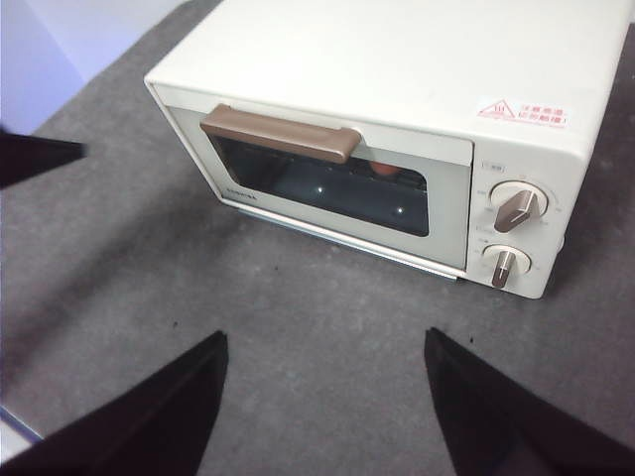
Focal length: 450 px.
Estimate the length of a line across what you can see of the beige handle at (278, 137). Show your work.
Real size: about 2.3 cm
Opposite edges: (277, 148), (282, 120)
Size in the image = sqrt((282 - 277)^2 + (148 - 120)^2) = 28 px
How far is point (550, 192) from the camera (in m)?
0.282
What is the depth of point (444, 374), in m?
0.103
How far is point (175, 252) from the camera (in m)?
0.545
